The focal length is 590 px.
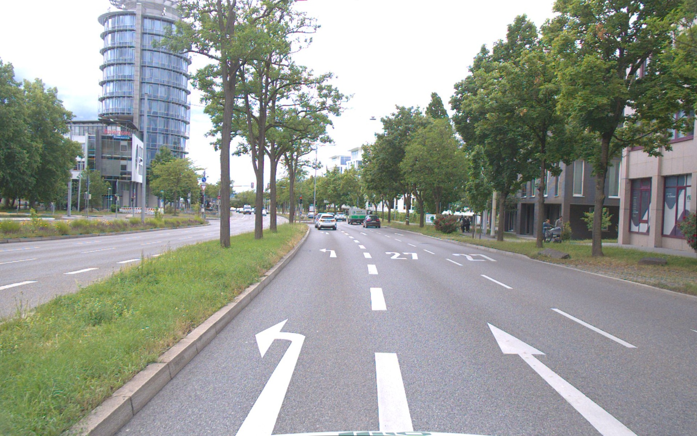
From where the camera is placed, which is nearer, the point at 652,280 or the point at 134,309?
the point at 134,309

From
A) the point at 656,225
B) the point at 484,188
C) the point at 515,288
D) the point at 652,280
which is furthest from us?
the point at 484,188

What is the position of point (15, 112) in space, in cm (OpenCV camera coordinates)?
(-3271, -933, 5654)

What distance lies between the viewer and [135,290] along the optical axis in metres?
8.40

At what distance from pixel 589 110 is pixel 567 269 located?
4685mm

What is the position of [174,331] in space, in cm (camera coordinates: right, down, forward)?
(-196, 121, 638)

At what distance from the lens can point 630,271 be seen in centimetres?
1739

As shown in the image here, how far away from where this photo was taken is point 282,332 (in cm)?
755

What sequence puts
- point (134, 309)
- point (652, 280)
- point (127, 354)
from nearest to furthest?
point (127, 354) < point (134, 309) < point (652, 280)

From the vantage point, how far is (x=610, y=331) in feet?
25.9

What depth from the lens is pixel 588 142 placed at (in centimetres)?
2400

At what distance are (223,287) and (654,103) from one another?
1523 centimetres

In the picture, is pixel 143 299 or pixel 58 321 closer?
pixel 58 321

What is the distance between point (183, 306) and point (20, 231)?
25.8m

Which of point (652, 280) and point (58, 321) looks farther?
point (652, 280)

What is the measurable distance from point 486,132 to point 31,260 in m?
22.4

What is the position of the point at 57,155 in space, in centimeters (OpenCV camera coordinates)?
(-3293, -621, 6509)

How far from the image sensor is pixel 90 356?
16.1 ft

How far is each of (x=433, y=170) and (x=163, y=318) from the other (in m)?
49.7

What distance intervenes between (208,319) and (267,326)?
832 mm

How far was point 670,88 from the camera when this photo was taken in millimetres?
17978

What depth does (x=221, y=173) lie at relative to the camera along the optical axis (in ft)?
61.9

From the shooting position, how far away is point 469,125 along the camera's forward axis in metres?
32.0
